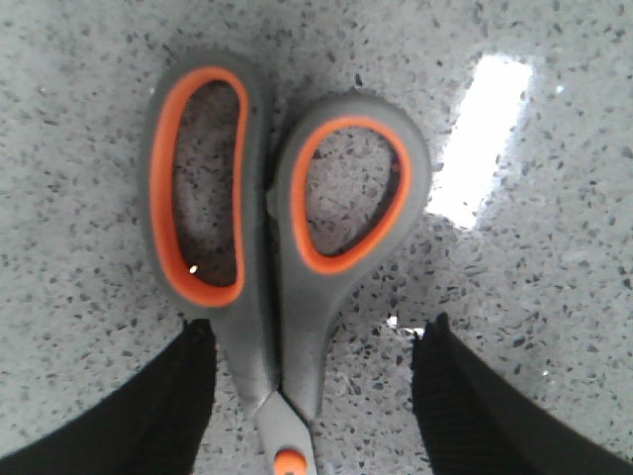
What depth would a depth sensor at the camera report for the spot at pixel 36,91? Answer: approx. 14.1cm
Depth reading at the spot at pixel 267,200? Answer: approx. 13.3cm
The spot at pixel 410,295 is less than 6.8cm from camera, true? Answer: no
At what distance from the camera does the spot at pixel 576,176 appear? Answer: approx. 13.2cm
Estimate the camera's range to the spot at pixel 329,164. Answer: approx. 13.8cm
